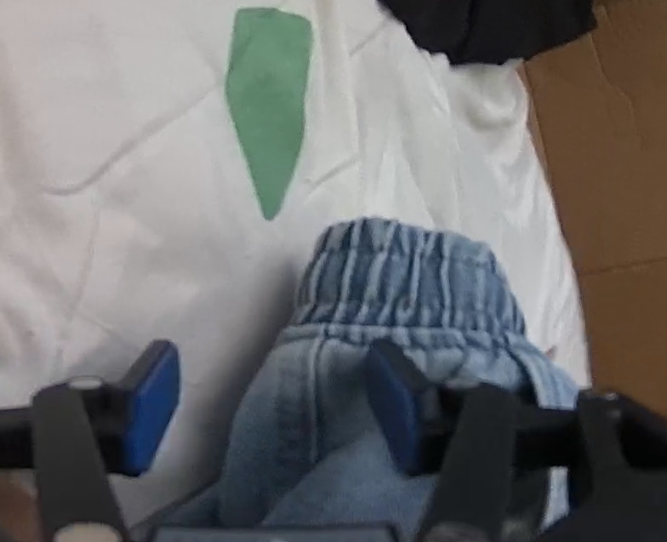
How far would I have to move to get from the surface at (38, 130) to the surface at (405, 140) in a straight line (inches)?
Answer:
roughly 7.7in
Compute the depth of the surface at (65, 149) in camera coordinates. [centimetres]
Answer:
roughly 15.1cm
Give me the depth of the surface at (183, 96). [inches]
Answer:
roughly 7.3in
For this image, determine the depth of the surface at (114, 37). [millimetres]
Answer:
roughly 165mm
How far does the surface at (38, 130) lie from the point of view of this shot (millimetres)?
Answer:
roughly 145mm
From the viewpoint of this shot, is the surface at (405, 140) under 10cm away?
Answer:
no
